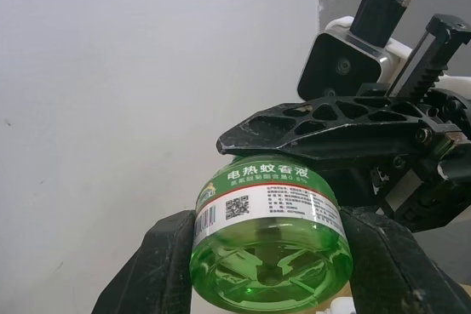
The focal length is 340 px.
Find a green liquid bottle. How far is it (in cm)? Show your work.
Location: (268, 243)
Edge pixels: (194, 235), (345, 235)
Size in pixels = 345 - 194 = 151 px
True size ≈ 3.7 cm
Depth = focal length * true size / size in pixels = 340 * 3.7 / 151 = 8.3 cm
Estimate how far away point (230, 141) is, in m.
0.097
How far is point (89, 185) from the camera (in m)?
0.240
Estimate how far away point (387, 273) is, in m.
0.067
